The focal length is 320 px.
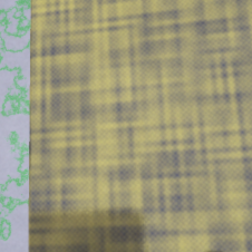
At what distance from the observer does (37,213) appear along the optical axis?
170mm

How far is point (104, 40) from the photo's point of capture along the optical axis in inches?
7.50

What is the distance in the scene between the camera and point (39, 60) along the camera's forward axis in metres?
0.192

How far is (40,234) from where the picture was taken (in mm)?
167

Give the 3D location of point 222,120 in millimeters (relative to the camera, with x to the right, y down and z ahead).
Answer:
(50, -2, 171)

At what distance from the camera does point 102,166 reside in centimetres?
17.2

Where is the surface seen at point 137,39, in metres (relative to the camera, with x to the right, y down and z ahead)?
(0.006, -0.049, 0.188)

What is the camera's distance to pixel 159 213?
0.535 ft

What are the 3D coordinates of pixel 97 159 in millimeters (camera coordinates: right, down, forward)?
(-16, 18, 174)

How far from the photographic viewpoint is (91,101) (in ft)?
0.598

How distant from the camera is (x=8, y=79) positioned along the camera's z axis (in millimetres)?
1110

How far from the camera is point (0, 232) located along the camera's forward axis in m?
0.984
